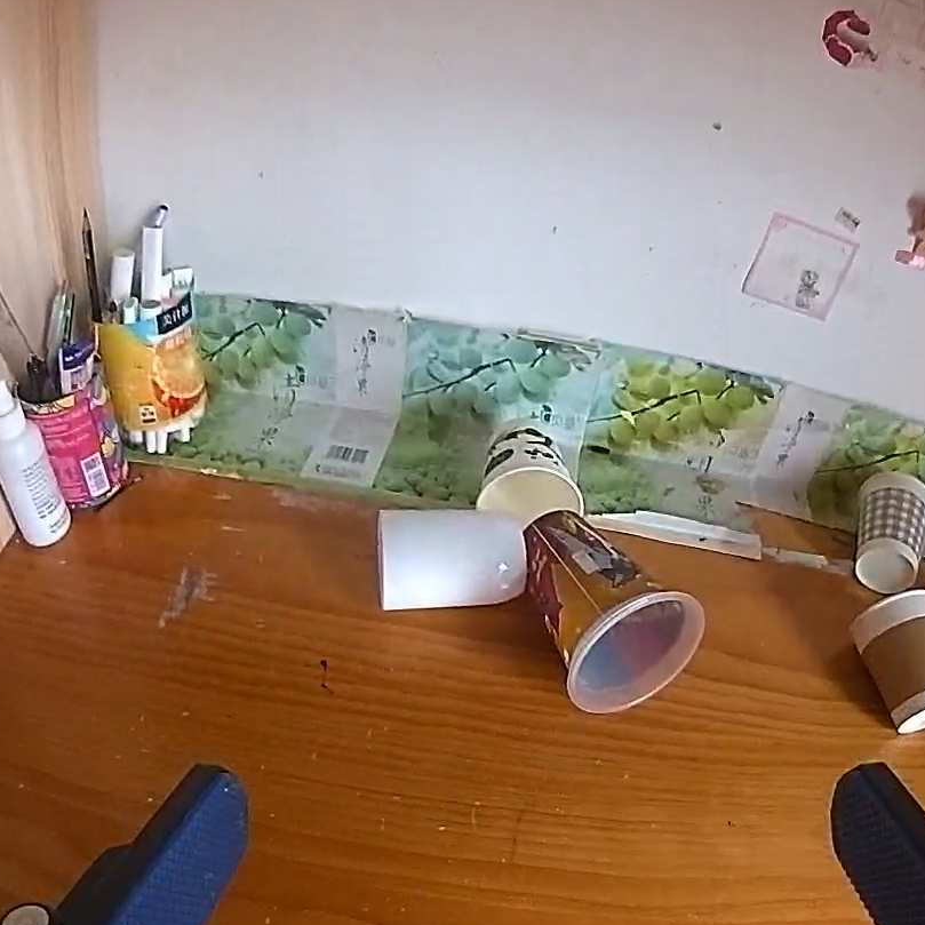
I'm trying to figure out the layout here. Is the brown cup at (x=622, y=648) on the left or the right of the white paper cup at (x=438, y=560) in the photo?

Right

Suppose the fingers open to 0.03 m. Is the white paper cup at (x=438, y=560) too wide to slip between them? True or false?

True

